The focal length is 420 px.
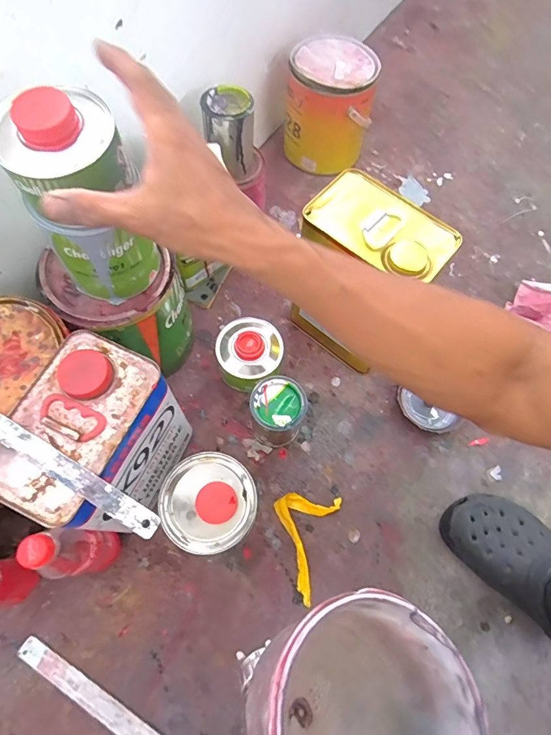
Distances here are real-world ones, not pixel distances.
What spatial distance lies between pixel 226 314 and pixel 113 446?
1.262ft

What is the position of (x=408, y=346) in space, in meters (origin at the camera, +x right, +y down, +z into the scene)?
(0.097, -0.015, 0.306)

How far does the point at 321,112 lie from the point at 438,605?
813 millimetres

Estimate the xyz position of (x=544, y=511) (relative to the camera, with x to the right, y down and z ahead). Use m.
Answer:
(0.386, 0.207, 0.602)

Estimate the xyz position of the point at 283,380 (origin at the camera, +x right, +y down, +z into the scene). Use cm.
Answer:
(1.0, 1.8, 56.9)

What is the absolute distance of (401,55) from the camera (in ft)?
3.41

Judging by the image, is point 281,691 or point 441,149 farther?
point 441,149

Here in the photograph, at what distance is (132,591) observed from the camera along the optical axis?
0.55m

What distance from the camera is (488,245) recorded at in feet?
2.59

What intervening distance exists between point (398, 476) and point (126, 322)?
0.44 metres

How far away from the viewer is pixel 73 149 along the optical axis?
35.1cm

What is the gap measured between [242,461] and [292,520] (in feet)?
0.36

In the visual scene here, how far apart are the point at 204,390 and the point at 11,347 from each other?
27.6 cm

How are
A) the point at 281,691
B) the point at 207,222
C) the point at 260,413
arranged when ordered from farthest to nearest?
1. the point at 260,413
2. the point at 207,222
3. the point at 281,691

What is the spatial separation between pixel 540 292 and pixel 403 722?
0.67 m

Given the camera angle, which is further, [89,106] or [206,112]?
[206,112]

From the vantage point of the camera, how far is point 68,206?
0.30 m

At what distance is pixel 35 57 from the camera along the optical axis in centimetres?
113.5

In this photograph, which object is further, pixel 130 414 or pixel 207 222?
pixel 130 414

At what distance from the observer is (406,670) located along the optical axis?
0.785 feet

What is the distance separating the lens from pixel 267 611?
55.2 cm

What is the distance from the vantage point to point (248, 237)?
0.31 meters

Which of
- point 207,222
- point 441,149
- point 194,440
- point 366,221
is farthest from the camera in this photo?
point 441,149
